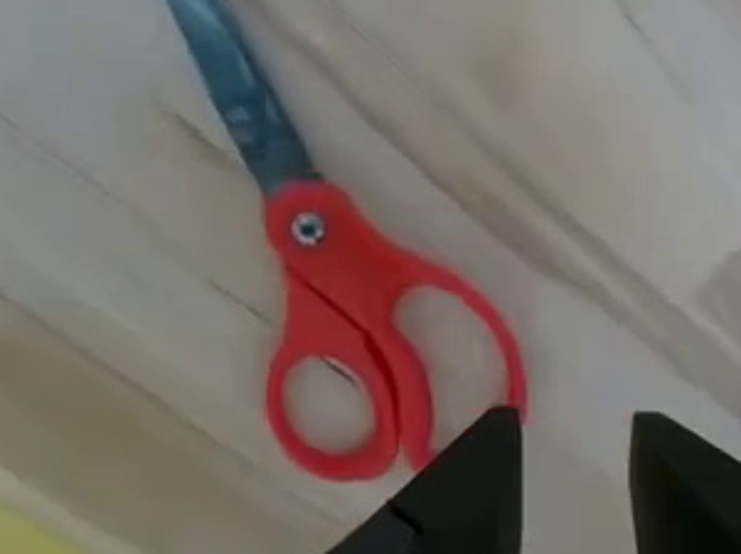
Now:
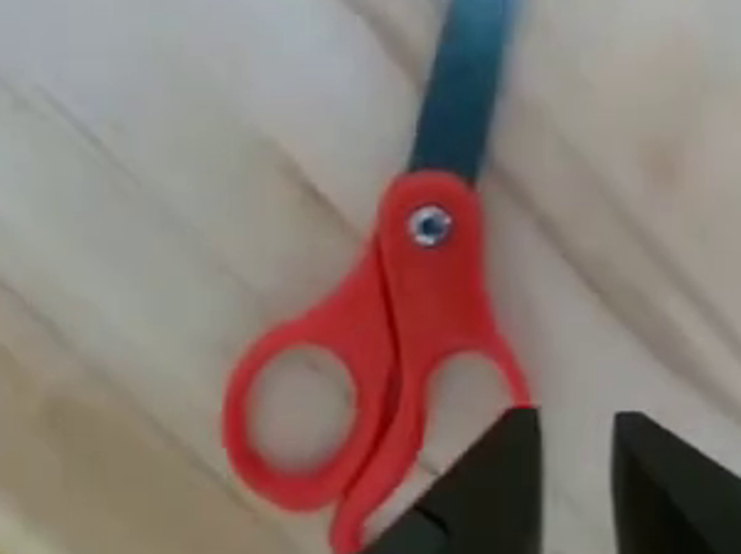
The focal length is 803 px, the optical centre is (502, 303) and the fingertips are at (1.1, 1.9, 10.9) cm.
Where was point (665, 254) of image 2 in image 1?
[517, 167]
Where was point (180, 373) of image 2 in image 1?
[127, 323]
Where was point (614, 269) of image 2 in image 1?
[474, 183]
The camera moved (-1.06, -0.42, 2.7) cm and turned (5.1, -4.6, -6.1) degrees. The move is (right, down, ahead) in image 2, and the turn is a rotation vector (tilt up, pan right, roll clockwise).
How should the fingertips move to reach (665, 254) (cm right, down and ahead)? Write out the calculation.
In image 1: (517, 167)
Lens distortion: small
With the camera's turn undone = (517, 167) rotated by (-5.1, 4.6, 6.1) degrees = (592, 245)
Parallax in x = 592 - 665 = -73 px
Pixels from centre = 592 - 502 = 90 px
Depth = (focal length × move right - pixels from centre × move ahead) / parallax = (803 × (-1.06) - 90 × 2.7) / (-73) = (-851.18 - 243) / (-73) = -1094.18 / (-73) = 15.0 cm
Right of the camera = (x - centre x) × depth / focal length = (665 - 502) × 15.0 / 803 = 3.0 cm
Down from the camera = (y - centre y) × depth / focal length = (254 - 303) × 15.0 / 803 = -0.9 cm
Offset = (right, down, depth) - fingertips = (3.0, -0.9, 15.0) - (1.1, 1.9, 10.9) = (1.9, -2.8, 4.1) cm
Is that point where the fingertips would close? no
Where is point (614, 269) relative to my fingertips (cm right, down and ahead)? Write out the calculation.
In image 1: (474, 183)
Lens distortion: small
With the camera's turn undone = (474, 183) rotated by (-5.1, 4.6, 6.1) degrees = (547, 256)
Parallax in x = 547 - 614 = -67 px
Pixels from centre = 547 - 502 = 45 px
Depth = (focal length × move right - pixels from centre × move ahead) / parallax = (803 × (-1.06) - 45 × 2.7) / (-67) = (-851.18 - 121.5) / (-67) = -972.68 / (-67) = 14.5 cm
Right of the camera = (x - centre x) × depth / focal length = (614 - 502) × 14.5 / 803 = 2.0 cm
Down from the camera = (y - centre y) × depth / focal length = (269 - 303) × 14.5 / 803 = -0.6 cm
Offset = (right, down, depth) - fingertips = (2.0, -0.6, 14.5) - (1.1, 1.9, 10.9) = (0.9, -2.5, 3.6) cm
Is that point where the fingertips would close? no
